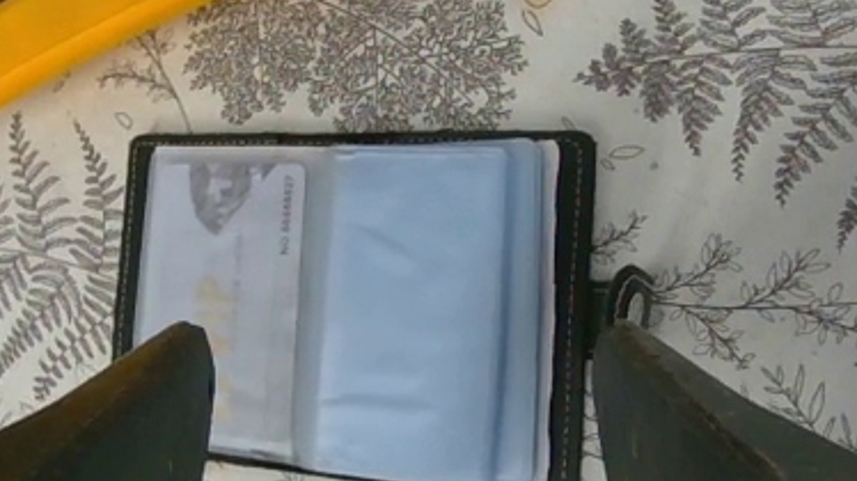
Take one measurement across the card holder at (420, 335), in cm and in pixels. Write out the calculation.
Physical size ~ 10.0 cm
Opposite edges: (348, 476), (358, 135)
Apparent size = sqrt((358 - 348)**2 + (476 - 135)**2) = 341 px
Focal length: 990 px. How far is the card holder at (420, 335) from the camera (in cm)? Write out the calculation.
Depth = focal length * physical size / apparent size = 990 * 10.0 / 341 = 29.0 cm
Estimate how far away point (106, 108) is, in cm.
35.0
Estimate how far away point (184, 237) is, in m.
0.320
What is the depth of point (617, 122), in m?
0.276
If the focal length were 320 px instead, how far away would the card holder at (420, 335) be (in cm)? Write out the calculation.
Depth = focal length * physical size / apparent size = 320 * 10.0 / 341 = 9.4 cm
